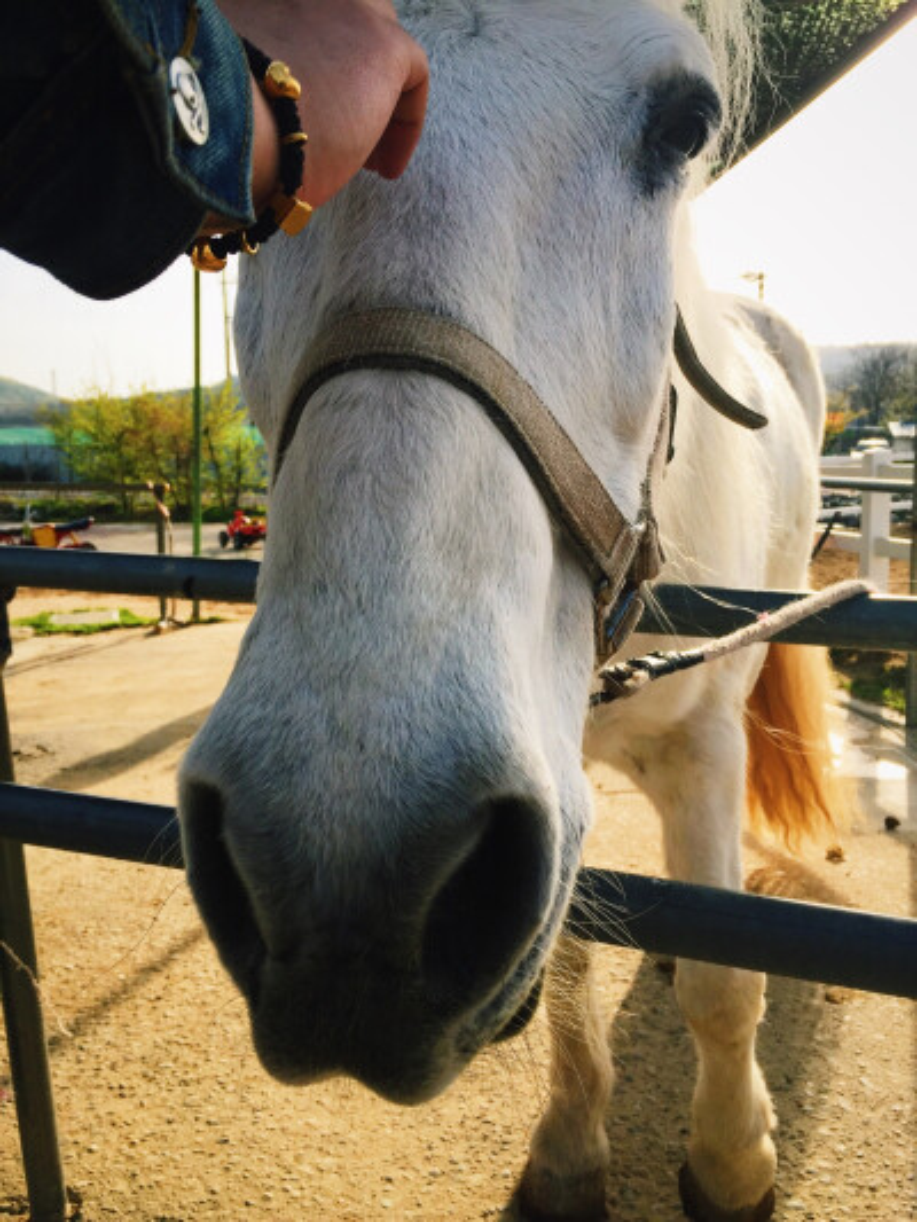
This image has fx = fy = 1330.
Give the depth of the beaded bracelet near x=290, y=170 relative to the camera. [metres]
0.431 m.
